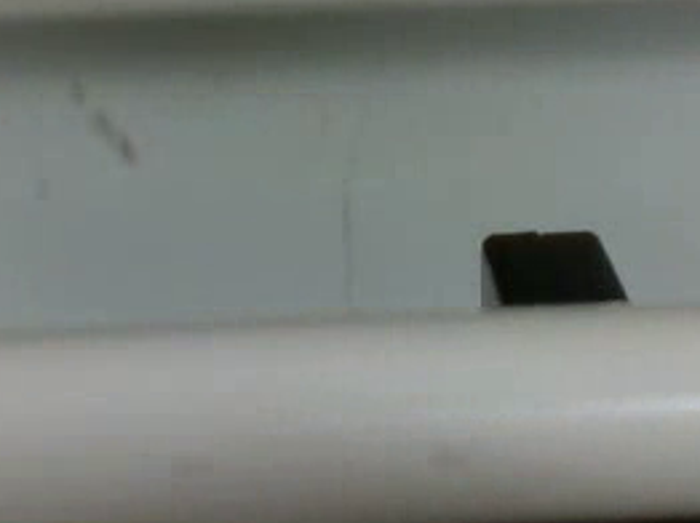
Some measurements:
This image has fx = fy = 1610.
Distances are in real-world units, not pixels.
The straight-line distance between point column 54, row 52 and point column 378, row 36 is 8.3cm.
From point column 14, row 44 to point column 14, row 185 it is 4.3cm.
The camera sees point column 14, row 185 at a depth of 39.0cm.
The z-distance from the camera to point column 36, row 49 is 41.0cm.
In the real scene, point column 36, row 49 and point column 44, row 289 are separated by 7.1cm, point to point.
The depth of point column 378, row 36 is 41.4cm.
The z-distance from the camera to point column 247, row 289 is 37.7cm.
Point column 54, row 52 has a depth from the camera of 40.9cm.
